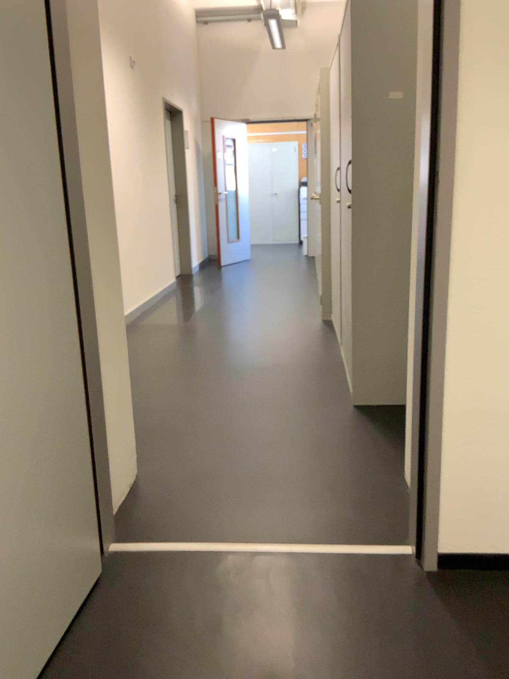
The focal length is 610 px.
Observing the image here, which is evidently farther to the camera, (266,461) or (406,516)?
(266,461)

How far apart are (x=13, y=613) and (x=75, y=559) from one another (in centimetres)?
30

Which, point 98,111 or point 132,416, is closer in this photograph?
point 98,111

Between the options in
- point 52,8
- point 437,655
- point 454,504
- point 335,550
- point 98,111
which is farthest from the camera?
point 98,111

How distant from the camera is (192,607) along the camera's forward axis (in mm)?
1572

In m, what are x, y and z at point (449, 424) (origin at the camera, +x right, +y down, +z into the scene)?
(0.51, 0.22, 1.59)

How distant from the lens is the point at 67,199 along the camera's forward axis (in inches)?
62.5

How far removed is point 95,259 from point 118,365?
1.34 ft

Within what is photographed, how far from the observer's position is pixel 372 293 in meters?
2.85

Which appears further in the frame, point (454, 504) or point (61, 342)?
point (454, 504)

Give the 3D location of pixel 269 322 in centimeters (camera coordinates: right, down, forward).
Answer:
(12, -13, 480)

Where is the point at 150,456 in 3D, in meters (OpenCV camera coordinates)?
(-0.42, 0.47, 2.48)

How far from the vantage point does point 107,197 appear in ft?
6.52

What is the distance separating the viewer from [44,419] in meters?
1.37

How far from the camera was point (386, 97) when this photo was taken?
2.61 metres

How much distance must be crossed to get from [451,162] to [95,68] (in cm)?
114

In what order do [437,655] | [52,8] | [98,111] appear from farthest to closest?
1. [98,111]
2. [52,8]
3. [437,655]

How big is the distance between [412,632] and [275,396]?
1.77 meters

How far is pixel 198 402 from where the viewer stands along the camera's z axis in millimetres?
3124

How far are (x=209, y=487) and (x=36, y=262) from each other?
3.79 ft

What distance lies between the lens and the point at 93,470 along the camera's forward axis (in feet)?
5.57

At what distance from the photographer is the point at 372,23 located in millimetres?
2578

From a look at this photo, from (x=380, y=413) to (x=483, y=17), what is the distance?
6.12 ft
